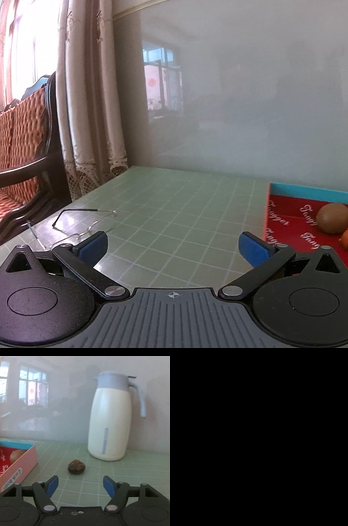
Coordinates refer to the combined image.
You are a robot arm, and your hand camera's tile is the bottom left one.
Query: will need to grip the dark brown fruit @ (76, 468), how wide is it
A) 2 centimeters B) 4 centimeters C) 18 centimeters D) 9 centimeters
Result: B)
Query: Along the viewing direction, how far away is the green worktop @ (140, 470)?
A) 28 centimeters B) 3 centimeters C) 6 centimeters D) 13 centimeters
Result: A)
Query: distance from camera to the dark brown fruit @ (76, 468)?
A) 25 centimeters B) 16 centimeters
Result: A)
